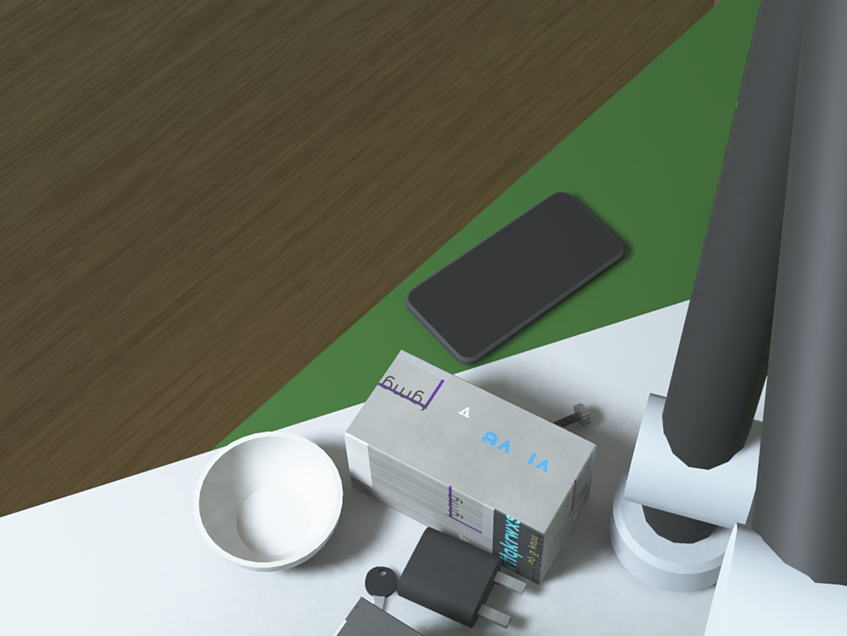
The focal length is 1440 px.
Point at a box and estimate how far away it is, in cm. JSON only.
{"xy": [470, 464], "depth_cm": 80.1}
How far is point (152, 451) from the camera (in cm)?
153.9
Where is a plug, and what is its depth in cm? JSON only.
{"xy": [455, 579], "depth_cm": 81.4}
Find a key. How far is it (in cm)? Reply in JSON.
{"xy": [380, 584], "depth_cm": 83.5}
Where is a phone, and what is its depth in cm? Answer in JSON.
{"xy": [514, 278], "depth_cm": 94.3}
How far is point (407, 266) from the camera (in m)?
1.744
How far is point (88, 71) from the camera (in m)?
1.109
